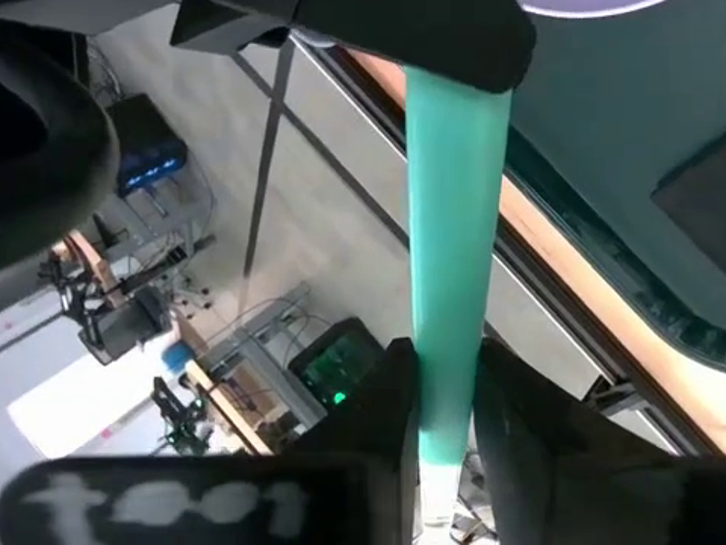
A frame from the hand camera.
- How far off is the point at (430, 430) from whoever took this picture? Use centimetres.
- 10.0 centimetres
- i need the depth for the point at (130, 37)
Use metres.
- 2.958 metres
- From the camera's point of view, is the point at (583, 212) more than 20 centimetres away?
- Yes
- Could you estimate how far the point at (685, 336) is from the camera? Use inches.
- 12.7 inches
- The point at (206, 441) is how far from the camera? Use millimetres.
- 2878 millimetres
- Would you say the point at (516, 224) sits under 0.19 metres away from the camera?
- No
